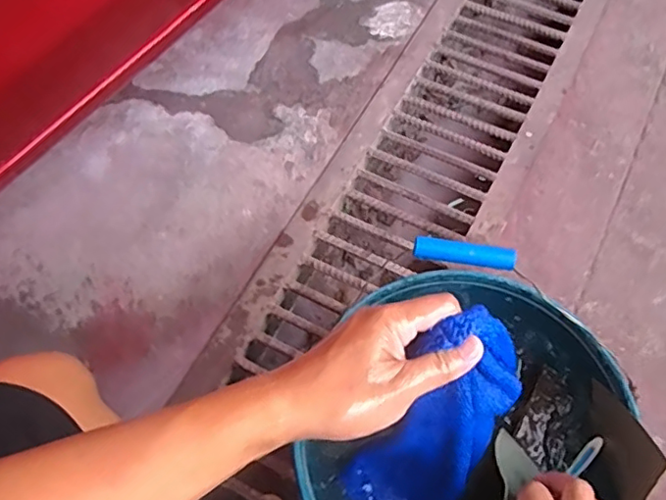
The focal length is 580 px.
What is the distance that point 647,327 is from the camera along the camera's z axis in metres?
0.864

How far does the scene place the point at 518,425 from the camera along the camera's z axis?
57.3 centimetres

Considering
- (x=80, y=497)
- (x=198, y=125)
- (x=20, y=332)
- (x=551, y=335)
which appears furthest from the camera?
(x=198, y=125)

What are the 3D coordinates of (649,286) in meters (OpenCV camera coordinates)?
(0.503, 0.058, 0.897)

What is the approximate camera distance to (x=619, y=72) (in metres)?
1.102

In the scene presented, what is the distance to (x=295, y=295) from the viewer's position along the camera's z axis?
957 mm

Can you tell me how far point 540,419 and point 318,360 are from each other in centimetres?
31.3

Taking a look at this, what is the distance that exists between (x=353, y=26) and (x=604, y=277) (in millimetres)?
718

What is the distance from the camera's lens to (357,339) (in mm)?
371

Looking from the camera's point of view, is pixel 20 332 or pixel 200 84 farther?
pixel 200 84

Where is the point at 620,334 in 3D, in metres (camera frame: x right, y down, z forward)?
(0.439, 0.129, 0.866)

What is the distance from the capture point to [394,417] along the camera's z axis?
1.207 feet

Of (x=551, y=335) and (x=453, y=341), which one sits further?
(x=551, y=335)

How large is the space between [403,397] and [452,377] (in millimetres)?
36

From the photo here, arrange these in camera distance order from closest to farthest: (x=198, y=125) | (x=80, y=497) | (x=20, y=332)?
(x=80, y=497), (x=20, y=332), (x=198, y=125)

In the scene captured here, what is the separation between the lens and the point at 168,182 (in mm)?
1072

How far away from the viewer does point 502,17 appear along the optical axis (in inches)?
52.80

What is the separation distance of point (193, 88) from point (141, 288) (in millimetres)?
458

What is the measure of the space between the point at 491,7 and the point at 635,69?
1.429 ft

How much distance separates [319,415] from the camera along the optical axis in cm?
35.5

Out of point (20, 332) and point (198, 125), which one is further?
point (198, 125)

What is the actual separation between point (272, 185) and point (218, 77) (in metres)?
0.325

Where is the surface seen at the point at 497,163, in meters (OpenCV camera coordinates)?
(0.303, -0.160, 1.041)
